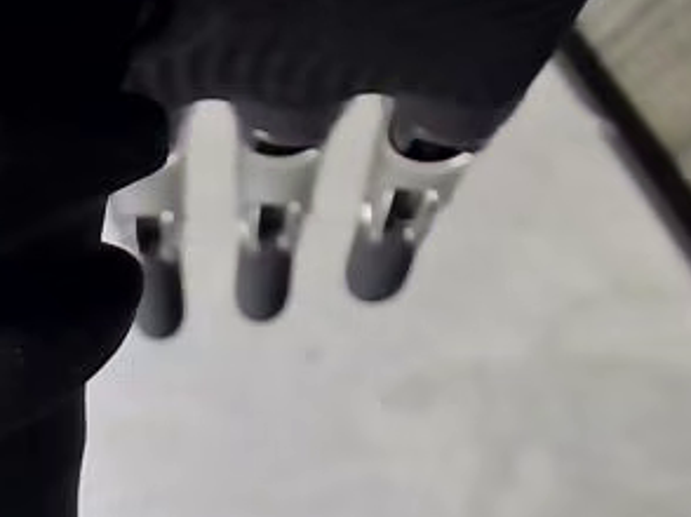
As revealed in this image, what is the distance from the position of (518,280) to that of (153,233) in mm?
506

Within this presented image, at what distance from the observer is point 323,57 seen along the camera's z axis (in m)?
0.095

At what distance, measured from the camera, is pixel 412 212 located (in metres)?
0.186

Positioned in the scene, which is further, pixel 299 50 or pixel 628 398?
pixel 628 398

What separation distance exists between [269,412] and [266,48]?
37.9cm

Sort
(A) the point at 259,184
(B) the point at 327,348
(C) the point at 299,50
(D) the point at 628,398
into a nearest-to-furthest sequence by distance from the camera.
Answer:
(C) the point at 299,50 < (A) the point at 259,184 < (B) the point at 327,348 < (D) the point at 628,398

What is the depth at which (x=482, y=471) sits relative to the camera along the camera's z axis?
1.688 ft

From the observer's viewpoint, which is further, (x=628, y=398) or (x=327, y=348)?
(x=628, y=398)

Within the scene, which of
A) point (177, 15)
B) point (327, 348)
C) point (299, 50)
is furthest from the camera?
point (327, 348)

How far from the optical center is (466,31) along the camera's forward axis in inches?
3.78

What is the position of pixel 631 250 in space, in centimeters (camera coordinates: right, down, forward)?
(25.8, -0.1, 73.1)

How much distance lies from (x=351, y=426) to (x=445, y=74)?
396 mm

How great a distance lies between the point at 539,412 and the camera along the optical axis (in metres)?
0.570

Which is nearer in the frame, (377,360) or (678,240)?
(377,360)

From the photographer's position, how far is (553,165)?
734mm

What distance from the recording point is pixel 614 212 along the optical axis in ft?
2.446

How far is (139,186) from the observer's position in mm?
148

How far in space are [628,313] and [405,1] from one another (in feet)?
2.120

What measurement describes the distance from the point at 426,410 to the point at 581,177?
0.333m

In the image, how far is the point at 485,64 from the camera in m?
0.103

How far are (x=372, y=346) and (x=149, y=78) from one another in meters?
0.444

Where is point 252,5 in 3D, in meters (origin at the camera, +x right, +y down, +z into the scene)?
(-0.010, -0.027, 0.083)

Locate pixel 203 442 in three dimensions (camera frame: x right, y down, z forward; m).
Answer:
(-0.084, 0.110, 0.413)
